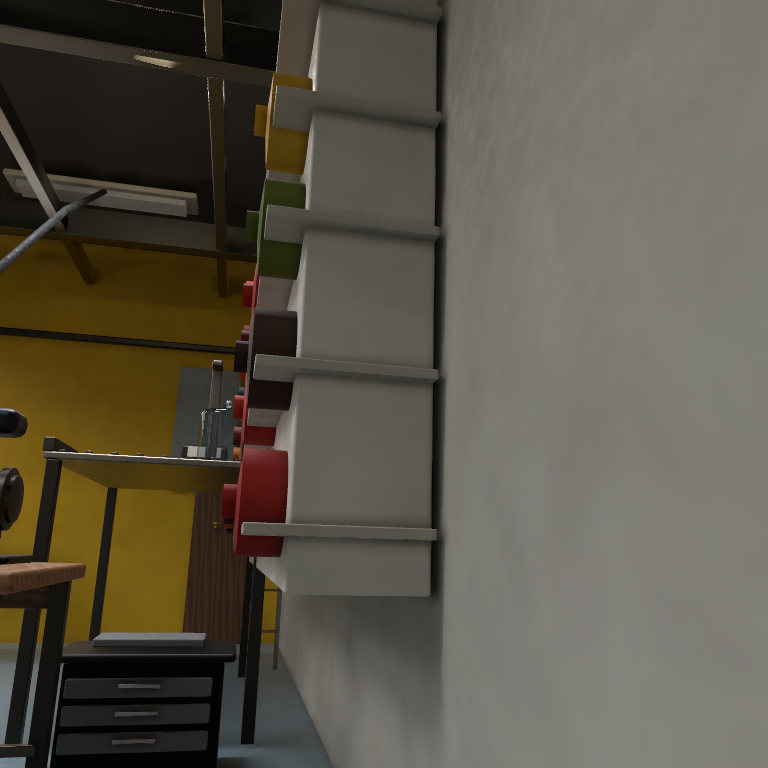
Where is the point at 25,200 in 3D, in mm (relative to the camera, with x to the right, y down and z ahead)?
(-3443, -1762, 6455)

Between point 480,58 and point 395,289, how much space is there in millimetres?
675

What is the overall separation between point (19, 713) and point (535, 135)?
361.5 cm

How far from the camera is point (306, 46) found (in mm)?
2390

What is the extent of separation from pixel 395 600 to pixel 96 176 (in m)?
5.662

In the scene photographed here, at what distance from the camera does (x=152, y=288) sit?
791.3 centimetres

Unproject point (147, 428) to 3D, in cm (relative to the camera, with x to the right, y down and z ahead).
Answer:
(-265.3, 49.9, 754.0)

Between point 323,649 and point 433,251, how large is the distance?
268.9 centimetres

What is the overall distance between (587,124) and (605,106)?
0.061 m

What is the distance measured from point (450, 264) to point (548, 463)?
88.8 cm

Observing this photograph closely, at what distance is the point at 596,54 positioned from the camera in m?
1.191

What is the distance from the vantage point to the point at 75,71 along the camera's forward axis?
498.7 cm

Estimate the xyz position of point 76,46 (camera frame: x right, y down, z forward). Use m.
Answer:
(-1.833, -2.012, 4.006)

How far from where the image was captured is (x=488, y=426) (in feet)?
5.143

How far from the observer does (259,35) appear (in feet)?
13.797

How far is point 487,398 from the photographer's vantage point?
5.211 feet

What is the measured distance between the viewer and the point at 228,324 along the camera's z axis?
801.1cm

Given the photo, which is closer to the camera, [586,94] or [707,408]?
[707,408]

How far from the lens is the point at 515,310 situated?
1463 mm

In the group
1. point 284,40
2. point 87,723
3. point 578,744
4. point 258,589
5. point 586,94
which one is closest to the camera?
point 578,744

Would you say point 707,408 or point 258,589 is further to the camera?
point 258,589

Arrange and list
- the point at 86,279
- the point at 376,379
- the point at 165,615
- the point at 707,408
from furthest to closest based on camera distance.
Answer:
the point at 86,279 → the point at 165,615 → the point at 376,379 → the point at 707,408

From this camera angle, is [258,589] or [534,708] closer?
[534,708]
